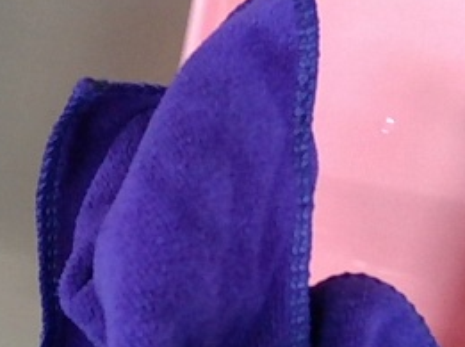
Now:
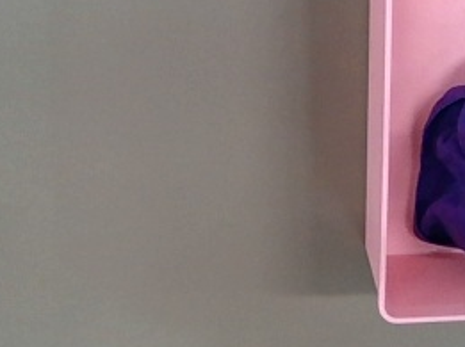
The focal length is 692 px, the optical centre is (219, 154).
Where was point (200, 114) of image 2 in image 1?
out of view
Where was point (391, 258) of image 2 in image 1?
hidden
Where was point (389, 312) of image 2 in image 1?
out of view
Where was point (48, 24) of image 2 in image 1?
out of view
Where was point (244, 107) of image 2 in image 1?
[34, 62]
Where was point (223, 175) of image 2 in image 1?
out of view
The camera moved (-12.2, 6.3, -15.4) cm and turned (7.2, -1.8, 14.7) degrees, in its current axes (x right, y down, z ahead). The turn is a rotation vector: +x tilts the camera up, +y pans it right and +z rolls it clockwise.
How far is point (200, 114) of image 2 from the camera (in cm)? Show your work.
Same point in image 1: out of view, so can't triangulate
Depth by eye ≈ 57.4 cm
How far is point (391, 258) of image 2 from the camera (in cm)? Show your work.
Same point in image 1: hidden, so can't triangulate
Depth by eye ≈ 60.2 cm
